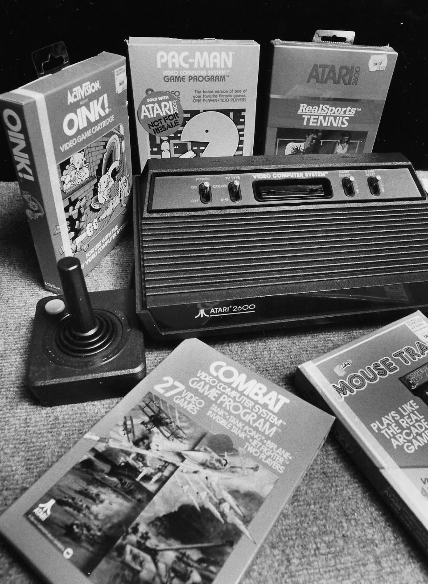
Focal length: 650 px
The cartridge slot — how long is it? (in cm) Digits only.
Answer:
7.9
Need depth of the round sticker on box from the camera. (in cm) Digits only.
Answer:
71.8
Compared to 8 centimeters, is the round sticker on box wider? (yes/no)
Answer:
no
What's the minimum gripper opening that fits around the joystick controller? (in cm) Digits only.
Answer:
9.9
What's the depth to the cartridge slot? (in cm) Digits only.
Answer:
66.6
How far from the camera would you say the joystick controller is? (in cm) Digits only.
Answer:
57.5
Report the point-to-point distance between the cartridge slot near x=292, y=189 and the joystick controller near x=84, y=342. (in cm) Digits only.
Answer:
26.1
